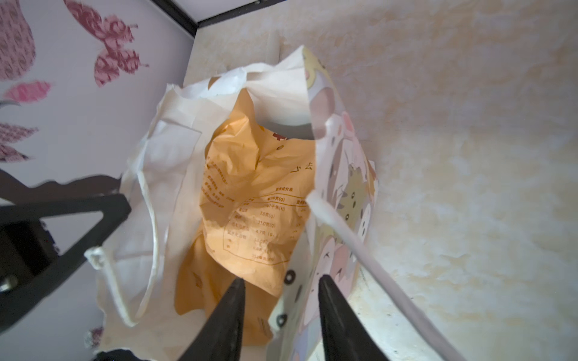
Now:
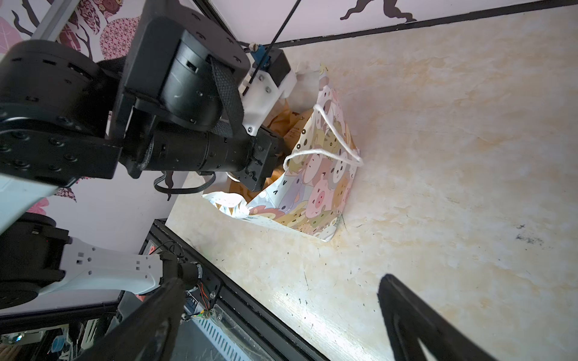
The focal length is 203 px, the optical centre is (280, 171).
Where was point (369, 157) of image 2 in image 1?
[391, 174]
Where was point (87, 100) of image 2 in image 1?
moved
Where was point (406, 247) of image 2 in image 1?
[469, 323]
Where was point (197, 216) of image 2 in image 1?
hidden
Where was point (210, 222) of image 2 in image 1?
hidden
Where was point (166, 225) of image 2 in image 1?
hidden
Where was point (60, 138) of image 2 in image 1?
moved
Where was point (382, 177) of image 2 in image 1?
[415, 205]
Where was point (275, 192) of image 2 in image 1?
moved
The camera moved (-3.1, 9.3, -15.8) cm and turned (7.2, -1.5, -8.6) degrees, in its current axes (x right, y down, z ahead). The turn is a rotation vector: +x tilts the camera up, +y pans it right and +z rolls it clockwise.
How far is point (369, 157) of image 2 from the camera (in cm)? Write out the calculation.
Match in image 1: (391, 174)
Lens distortion: small
With the camera's turn undone = (391, 174) rotated by (-7.2, 1.5, 8.6) degrees = (396, 217)
Disparity in y = 217 - 157 = 60 px
Pixels from centre = 217 - 171 = 46 px
Depth = (focal length * move down - pixels from centre * move ahead) / disparity = (203 * 9.3 - 46 * (-15.8)) / 60 = (1887.9 - (-726.8)) / 60 = 2614.7 / 60 = 43.6 cm
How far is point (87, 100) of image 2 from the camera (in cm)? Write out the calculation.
Match in image 1: it moved, so can't triangulate
Depth ≈ 14.1 cm
